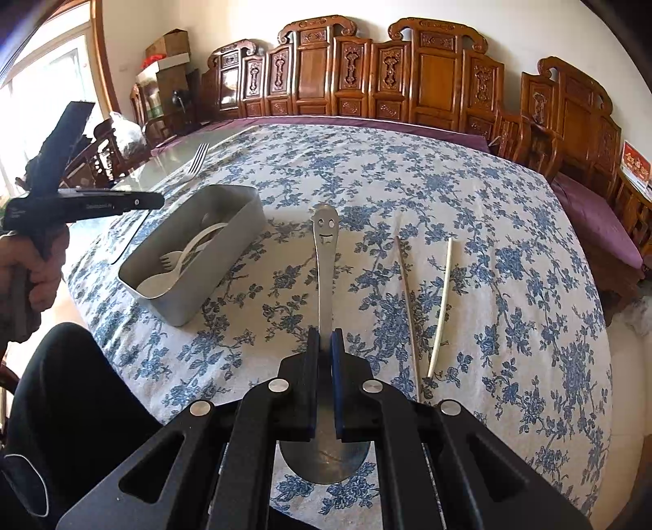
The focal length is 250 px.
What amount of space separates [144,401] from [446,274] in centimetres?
36.3

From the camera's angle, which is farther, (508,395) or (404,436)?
(508,395)

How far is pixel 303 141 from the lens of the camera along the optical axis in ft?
1.964

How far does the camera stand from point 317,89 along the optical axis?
1.186m

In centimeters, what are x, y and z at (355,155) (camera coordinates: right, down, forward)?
(6.9, -26.6, 51.0)

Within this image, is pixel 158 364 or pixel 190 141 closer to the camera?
pixel 158 364

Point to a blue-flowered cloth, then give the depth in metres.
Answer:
(367, 171), 0.452 metres

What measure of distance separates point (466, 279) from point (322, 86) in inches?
56.59

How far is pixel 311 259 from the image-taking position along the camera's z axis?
302mm

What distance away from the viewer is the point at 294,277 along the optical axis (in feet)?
0.937

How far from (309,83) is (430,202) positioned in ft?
4.385

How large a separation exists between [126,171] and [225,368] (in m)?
1.811

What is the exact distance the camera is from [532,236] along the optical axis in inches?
12.03

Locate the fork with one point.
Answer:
(199, 160)

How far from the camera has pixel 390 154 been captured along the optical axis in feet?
1.658

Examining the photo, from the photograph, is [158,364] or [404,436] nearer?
[404,436]

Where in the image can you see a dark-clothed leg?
[69, 391]

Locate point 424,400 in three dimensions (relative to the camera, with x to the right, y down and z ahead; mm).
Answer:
(85, 106, 182)

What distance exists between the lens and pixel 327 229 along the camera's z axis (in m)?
0.138

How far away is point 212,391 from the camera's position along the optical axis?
7.81 inches
